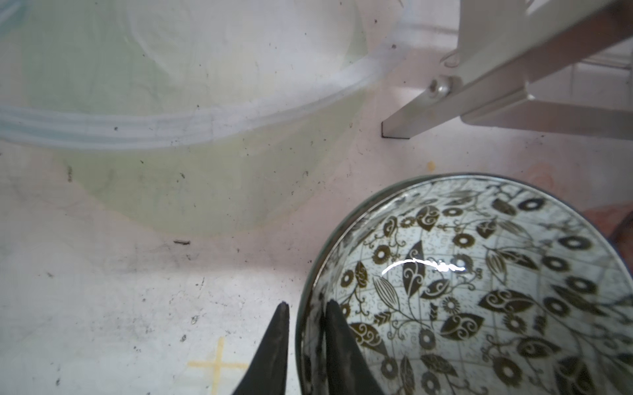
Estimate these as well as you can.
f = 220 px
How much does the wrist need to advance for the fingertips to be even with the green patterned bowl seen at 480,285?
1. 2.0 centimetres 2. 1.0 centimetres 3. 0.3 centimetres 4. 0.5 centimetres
1

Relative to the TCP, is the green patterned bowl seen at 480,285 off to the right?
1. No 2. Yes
2

